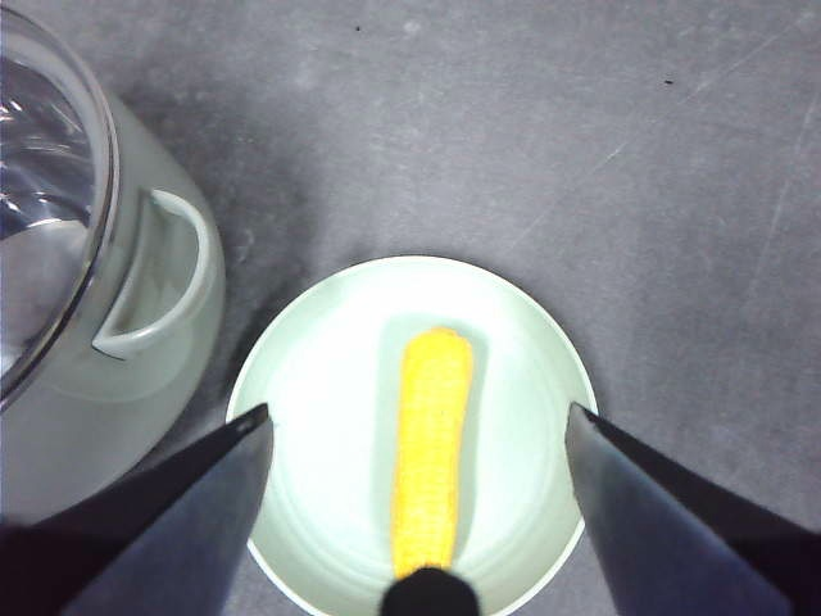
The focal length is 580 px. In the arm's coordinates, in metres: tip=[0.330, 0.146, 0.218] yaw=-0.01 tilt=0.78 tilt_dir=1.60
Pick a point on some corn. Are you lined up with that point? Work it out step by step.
Corn: at (431, 462)
Going straight down, the gripper lands at: (426, 490)
Offset right in the image ≈ 0.003 m
Offset up in the image ≈ 0.013 m
Image right, in the arm's axes = (cos(yaw), sin(yaw)) = (cos(-0.01), sin(-0.01)) = (1.000, -0.010)
Image up, in the arm's axes = (-sin(yaw), cos(yaw)) = (0.010, 1.000)
Move = offset right * image right + offset up * image up = 0.003 * (1.000, -0.010) + 0.013 * (0.010, 1.000) = (0.003, 0.013) m
Goal = tip + move = (0.330, 0.146) + (0.003, 0.013) = (0.333, 0.159) m
Distance to move = sqrt(0.003^2 + 0.013^2) = 0.013 m
Lined up (within 0.02 m)? 0.013 < 0.02, so yes
